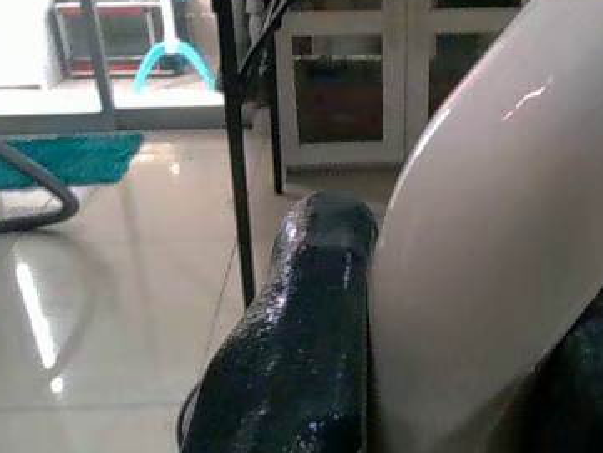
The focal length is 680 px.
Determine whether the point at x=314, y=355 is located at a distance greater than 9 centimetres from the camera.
Nope
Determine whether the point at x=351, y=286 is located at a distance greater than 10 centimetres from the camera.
Nope
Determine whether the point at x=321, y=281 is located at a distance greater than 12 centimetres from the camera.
Nope
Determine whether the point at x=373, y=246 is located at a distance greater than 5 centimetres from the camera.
Yep
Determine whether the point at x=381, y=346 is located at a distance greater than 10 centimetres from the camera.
Nope
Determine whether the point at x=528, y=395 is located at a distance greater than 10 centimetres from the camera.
Nope
